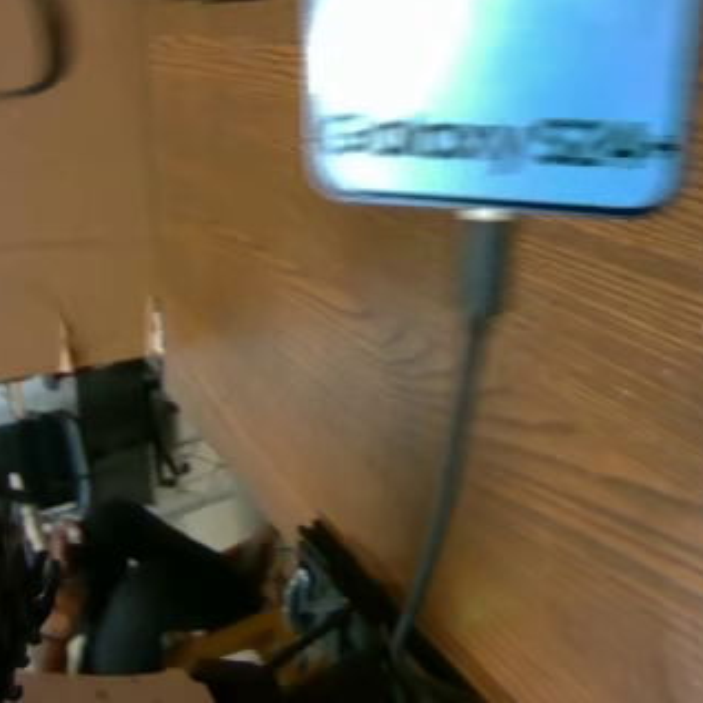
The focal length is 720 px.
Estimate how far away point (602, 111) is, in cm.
13.6
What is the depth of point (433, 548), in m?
0.451
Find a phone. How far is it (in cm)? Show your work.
Location: (506, 16)
Endpoints: (307, 59), (695, 59)
Span in the image = 695 - 307 = 388 px
Physical span ≈ 7.6 cm
Depth = focal length * physical span / span in the image = 720 * 7.6 / 388 = 14.1 cm
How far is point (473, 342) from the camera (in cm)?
39.1
